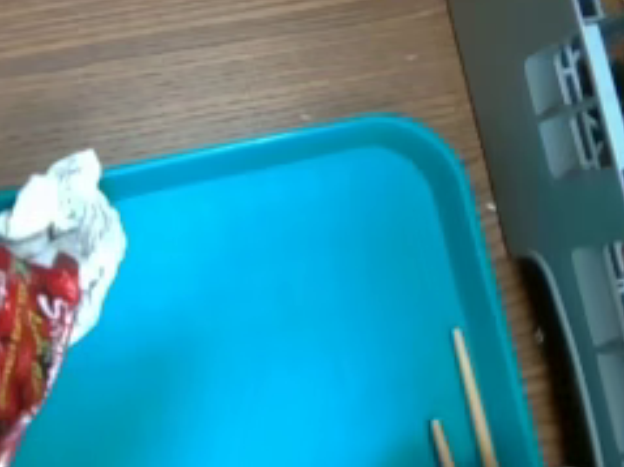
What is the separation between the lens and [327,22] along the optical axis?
45.0cm

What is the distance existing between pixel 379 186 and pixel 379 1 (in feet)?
0.340

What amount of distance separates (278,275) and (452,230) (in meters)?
0.097

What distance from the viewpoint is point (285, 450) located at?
422 mm

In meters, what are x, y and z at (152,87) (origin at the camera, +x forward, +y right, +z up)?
(0.421, -0.079, 0.073)

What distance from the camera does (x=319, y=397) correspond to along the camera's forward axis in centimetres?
42.8

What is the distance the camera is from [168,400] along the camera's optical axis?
1.340ft

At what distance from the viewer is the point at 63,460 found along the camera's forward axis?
1.291 feet

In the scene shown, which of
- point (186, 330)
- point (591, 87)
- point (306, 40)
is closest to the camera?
point (591, 87)

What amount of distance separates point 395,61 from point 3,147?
0.676 ft

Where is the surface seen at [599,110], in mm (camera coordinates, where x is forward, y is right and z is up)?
(381, 131, 56)

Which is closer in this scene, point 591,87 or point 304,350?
point 591,87

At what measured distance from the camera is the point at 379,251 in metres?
0.443

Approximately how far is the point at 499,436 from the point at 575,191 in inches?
5.42

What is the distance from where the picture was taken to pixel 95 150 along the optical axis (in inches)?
16.20

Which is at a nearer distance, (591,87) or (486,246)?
(591,87)

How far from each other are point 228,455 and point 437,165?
180 mm

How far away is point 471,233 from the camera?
0.445 metres

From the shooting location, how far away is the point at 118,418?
15.82 inches

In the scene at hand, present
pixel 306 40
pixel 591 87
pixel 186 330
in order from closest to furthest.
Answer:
1. pixel 591 87
2. pixel 186 330
3. pixel 306 40

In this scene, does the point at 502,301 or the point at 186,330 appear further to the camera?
the point at 502,301

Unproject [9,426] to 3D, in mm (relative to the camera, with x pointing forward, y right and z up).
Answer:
(358, -125, -79)

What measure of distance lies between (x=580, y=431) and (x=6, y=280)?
0.307 meters
